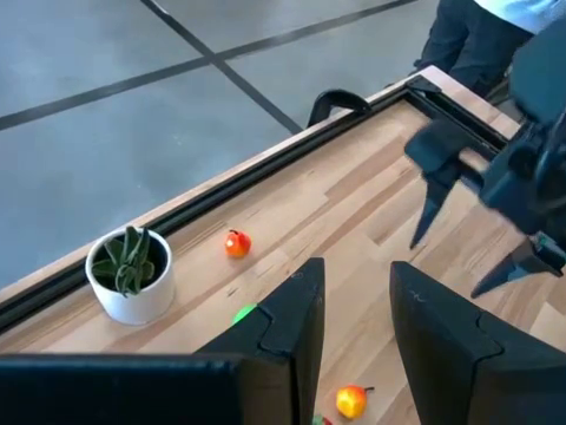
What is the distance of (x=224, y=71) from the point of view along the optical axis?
7.086ft

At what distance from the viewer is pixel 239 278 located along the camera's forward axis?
0.467 meters

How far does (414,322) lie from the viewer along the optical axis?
0.082 m

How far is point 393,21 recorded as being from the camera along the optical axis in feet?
9.712

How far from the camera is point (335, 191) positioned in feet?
1.887

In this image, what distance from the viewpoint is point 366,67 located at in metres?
2.462

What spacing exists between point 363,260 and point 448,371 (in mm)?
452

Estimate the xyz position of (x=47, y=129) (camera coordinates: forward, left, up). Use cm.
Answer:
(169.5, 97.6, 34.7)

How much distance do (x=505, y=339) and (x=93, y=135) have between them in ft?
6.216

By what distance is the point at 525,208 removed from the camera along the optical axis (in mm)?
240

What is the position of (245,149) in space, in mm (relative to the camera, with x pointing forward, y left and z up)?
(1826, 168, 296)

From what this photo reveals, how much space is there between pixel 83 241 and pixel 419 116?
1220mm

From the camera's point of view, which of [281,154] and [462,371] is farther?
[281,154]

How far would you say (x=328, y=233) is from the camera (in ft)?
1.730

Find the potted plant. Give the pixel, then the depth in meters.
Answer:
(129,272), 0.363 meters

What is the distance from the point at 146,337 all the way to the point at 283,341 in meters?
0.390

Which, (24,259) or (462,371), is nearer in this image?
(462,371)
